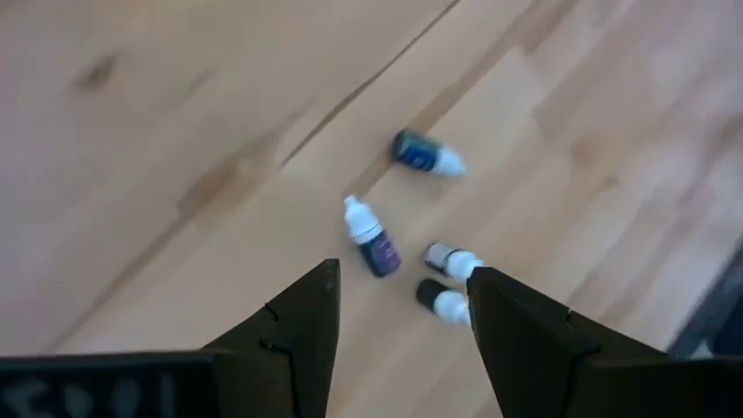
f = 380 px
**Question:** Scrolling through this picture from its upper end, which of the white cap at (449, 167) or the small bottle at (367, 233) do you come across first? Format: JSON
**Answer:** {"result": "the white cap"}

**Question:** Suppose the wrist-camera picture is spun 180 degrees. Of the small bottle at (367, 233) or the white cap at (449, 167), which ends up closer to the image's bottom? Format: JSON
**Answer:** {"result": "the white cap"}

